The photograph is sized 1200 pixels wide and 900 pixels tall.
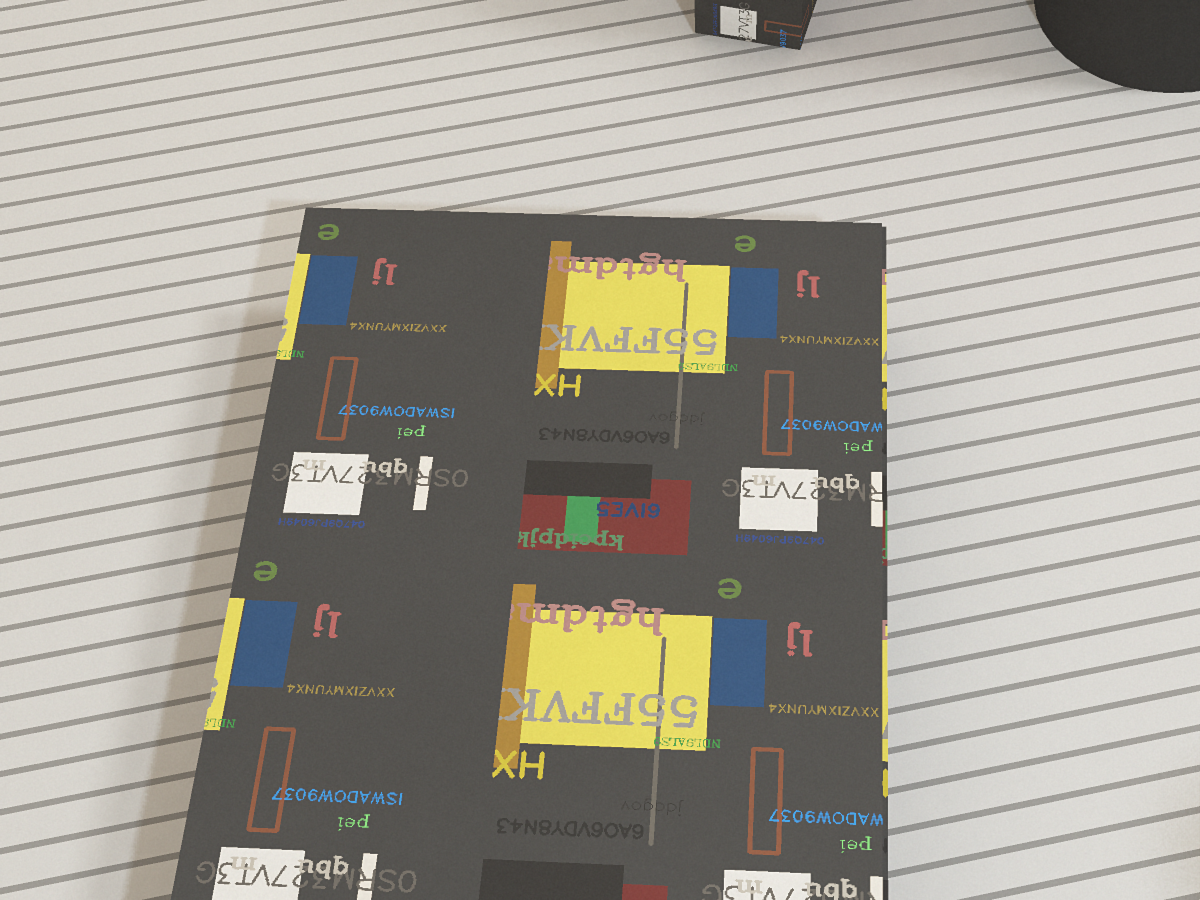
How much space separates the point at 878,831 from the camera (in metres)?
0.43

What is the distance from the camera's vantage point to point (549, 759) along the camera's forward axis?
43.7 cm

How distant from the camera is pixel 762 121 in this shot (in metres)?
0.58

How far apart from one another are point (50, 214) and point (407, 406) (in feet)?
0.41

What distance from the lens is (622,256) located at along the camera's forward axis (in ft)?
1.67

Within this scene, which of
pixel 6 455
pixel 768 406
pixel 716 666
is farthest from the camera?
pixel 6 455

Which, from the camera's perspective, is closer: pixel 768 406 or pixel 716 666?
pixel 716 666

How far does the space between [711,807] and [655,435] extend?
8.3 centimetres

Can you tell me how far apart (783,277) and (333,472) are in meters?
0.10

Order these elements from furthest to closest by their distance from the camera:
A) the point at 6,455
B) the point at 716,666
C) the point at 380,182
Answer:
the point at 380,182 → the point at 6,455 → the point at 716,666

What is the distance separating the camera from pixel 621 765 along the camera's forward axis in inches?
17.14

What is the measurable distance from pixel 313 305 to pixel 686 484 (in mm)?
88

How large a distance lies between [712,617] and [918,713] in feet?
0.16

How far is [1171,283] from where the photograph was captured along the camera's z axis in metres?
0.54

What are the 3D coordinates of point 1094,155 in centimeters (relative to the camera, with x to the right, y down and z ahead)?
(11.2, -6.7, 56.6)

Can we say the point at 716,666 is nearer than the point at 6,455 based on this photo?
Yes

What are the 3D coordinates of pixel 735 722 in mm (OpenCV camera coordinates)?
(24, 48, 440)

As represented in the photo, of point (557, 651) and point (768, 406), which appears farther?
point (768, 406)

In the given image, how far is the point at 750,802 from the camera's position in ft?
1.41

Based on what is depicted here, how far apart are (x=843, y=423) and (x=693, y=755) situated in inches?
3.14

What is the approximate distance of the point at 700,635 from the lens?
45.2cm

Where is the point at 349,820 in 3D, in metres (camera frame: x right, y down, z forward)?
(-0.043, 0.064, 0.430)

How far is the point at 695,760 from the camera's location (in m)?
0.44
